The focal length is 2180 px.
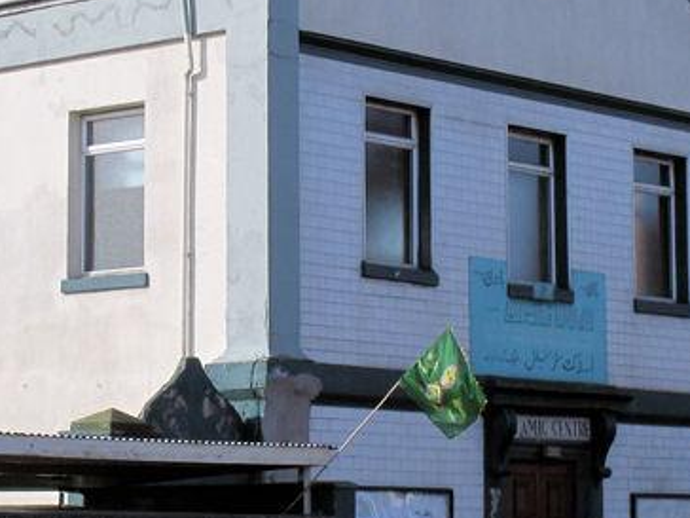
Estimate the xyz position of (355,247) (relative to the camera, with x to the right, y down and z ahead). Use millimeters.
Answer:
(99, -110, 21042)

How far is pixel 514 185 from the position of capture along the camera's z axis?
23319mm

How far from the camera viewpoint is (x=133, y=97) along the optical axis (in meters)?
21.3

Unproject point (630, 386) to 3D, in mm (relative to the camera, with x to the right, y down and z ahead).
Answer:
(3115, 1390, 24140)

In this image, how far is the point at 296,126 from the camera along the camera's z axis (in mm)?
20388

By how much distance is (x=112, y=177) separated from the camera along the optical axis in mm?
21670

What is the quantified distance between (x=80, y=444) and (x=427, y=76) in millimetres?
7315

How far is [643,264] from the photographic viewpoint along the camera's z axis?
24.9m

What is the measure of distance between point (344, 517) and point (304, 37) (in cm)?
512

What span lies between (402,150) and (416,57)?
938mm

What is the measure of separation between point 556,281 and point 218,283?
4.59 m

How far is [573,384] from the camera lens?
23.0m

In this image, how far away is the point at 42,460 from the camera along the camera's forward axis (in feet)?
54.2

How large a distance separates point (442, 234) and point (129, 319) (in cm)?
333

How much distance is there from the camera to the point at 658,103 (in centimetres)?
2481

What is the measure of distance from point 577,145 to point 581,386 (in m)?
2.66

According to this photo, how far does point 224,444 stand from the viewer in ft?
56.4

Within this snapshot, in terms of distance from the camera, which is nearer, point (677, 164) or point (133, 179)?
point (133, 179)

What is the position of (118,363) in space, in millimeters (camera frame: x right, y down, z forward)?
(-2192, 1011, 21028)

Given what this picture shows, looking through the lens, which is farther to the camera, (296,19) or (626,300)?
(626,300)
